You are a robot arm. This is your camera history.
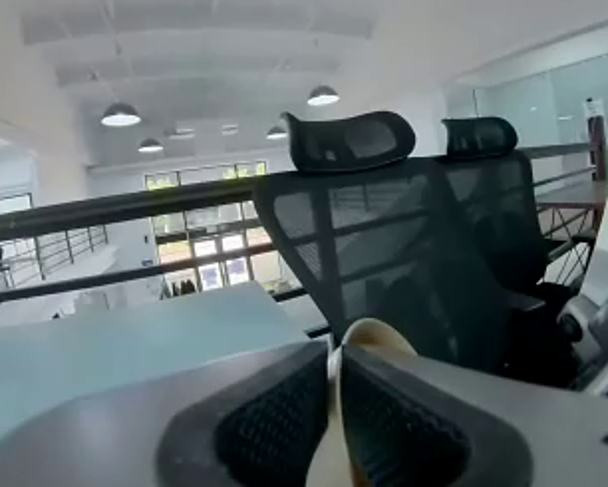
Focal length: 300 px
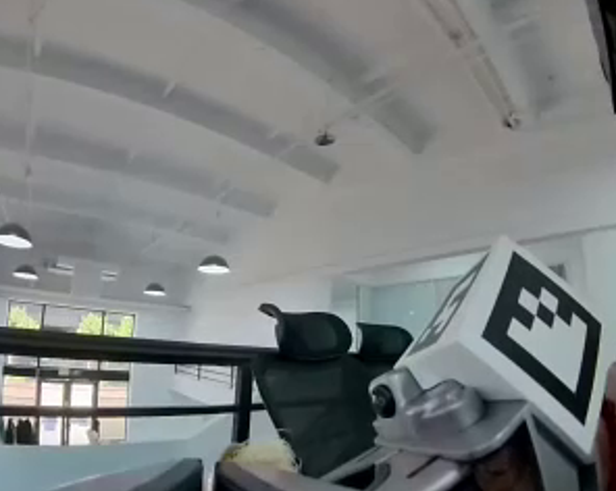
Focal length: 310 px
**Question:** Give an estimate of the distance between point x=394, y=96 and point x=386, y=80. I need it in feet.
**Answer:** ~0.8 feet

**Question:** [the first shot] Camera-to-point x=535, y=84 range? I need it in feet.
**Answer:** ~11.2 feet

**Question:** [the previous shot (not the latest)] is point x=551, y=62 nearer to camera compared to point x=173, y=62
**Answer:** yes

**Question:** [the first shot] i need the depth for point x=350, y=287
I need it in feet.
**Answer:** ~1.6 feet

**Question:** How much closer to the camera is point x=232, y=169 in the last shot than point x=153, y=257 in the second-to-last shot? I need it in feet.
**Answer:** 6.5 feet

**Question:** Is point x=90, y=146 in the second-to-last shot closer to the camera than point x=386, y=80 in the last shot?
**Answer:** no

